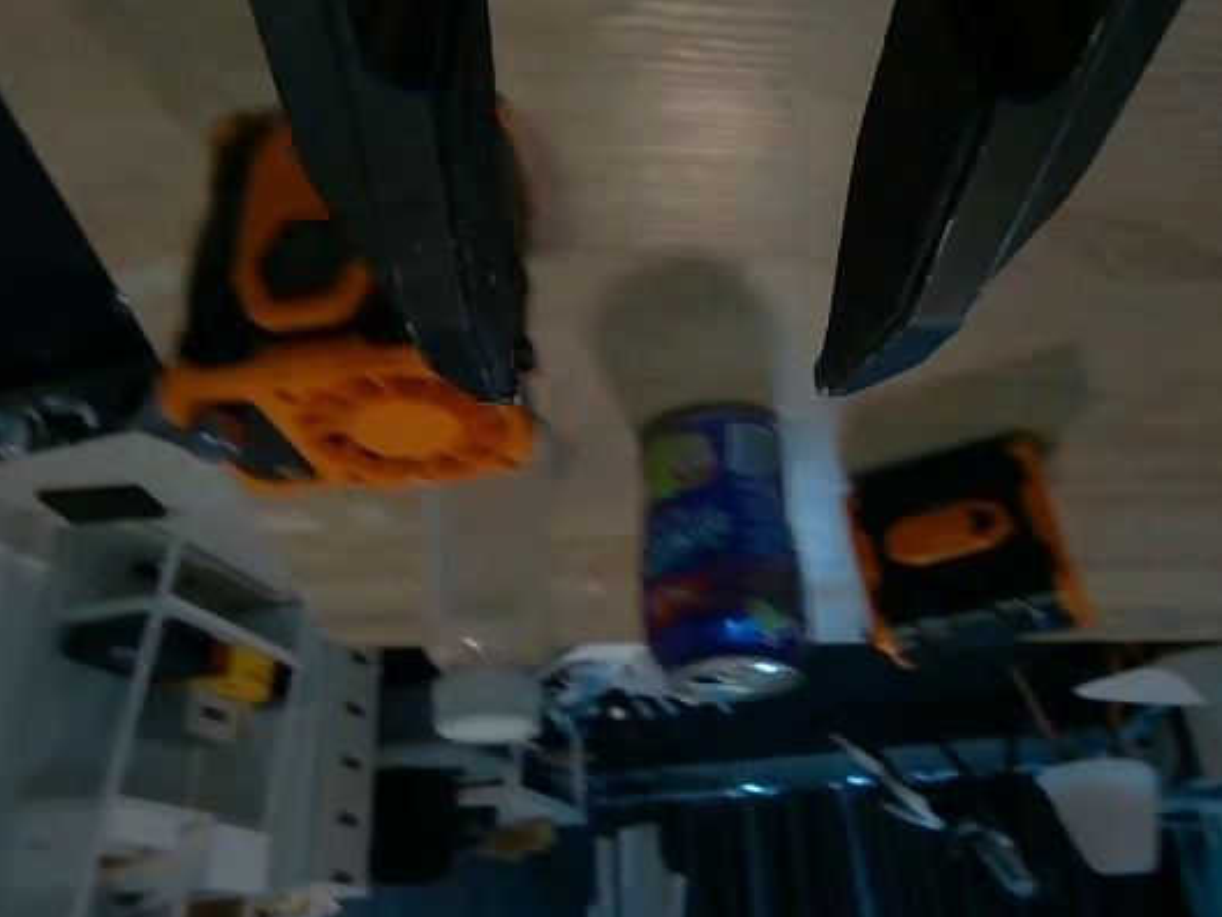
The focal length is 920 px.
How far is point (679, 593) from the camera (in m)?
0.273
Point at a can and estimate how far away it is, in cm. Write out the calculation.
Position in the image: (718, 561)
Edges: (642, 560), (792, 546)
Apparent size = √((792 - 642)² + (560 - 546)²) = 151 px
Physical size ≈ 4.6 cm
Depth = focal length × physical size / apparent size = 920 × 4.6 / 151 = 28.0 cm
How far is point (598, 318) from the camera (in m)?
0.273
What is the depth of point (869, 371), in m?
0.098
